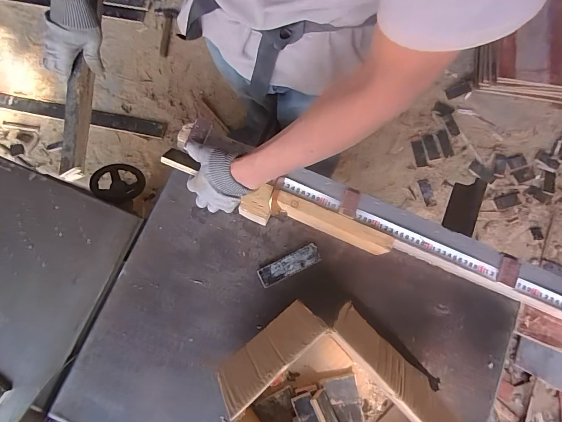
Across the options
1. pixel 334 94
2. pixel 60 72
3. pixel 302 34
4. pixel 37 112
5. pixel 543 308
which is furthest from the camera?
pixel 37 112

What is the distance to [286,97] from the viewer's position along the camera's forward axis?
0.660 metres

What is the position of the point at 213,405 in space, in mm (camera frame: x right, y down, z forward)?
(-118, 335, 572)

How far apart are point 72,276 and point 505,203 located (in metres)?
1.597

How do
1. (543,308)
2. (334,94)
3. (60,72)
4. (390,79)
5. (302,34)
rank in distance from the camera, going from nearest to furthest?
1. (390,79)
2. (334,94)
3. (302,34)
4. (60,72)
5. (543,308)

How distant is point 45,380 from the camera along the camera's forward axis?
53.9cm

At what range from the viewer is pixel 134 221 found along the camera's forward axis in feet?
2.070

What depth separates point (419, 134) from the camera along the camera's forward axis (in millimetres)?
1484

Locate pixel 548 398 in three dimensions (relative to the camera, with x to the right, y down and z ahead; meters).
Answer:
(0.974, 0.682, 1.260)

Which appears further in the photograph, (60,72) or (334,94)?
(60,72)

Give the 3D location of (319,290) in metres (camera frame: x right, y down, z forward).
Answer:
(0.069, 0.145, 0.613)

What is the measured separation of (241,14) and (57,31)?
1.026ft

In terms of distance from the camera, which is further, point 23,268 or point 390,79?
point 23,268

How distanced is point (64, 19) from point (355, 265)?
63.4 cm

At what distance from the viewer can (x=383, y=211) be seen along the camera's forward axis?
0.608 meters

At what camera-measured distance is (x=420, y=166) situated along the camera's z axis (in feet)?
4.820

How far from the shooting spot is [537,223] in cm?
143.8

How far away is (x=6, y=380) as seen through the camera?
0.546m

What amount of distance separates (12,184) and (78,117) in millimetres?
236

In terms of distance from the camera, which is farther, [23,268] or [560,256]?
[560,256]

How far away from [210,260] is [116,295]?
177 millimetres

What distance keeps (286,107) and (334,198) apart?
0.215 metres

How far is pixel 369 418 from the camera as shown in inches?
22.81
